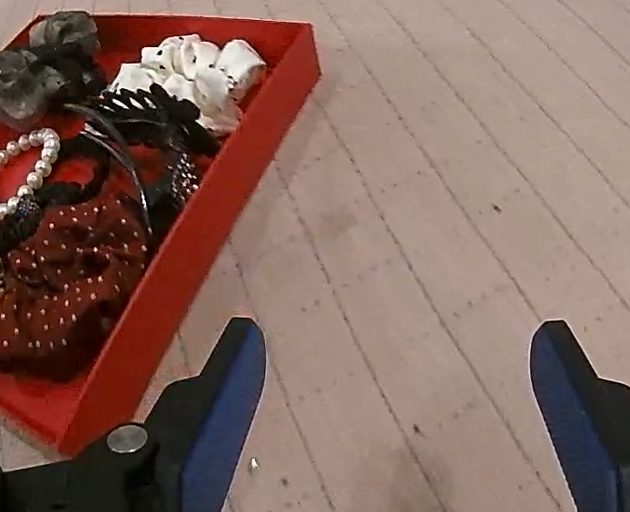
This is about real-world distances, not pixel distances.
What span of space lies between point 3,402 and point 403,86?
0.26 meters

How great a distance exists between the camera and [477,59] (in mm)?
283

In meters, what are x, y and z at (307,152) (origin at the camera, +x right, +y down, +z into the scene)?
(-0.004, -0.050, 0.270)

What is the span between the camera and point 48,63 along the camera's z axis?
0.976ft

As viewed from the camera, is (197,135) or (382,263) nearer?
(382,263)

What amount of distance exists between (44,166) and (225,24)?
0.13 metres

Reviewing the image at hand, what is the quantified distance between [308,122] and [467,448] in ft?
0.59

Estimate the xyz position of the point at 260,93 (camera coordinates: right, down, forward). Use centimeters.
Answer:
(-2.6, -7.3, 24.8)

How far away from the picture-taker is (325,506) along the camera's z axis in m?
0.18

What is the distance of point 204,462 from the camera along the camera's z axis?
3.28 inches

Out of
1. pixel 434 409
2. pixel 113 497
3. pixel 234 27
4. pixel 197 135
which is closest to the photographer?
pixel 113 497

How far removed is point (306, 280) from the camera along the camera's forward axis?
9.13 inches

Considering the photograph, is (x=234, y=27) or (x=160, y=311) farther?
(x=234, y=27)

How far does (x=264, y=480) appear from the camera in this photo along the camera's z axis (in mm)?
188

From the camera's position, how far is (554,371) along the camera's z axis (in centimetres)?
10.2

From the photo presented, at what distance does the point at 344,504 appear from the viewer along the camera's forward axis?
17.8cm

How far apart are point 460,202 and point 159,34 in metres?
0.22

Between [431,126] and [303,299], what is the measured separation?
10.7 cm

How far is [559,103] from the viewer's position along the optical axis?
0.25 meters

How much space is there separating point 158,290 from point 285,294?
5.2 cm

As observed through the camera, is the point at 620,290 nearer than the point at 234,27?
Yes

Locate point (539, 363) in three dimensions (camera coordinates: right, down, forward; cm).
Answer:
(4.6, 2.4, 10.9)

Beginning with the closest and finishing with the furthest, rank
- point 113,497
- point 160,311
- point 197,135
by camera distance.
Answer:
point 113,497 → point 160,311 → point 197,135
